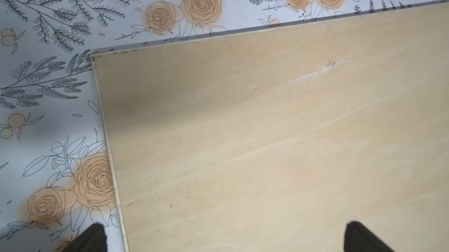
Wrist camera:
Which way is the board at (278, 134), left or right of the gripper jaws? right
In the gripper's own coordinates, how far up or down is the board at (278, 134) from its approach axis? 2.1in down
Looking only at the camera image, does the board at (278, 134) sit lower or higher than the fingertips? higher
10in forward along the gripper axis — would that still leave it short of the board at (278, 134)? no
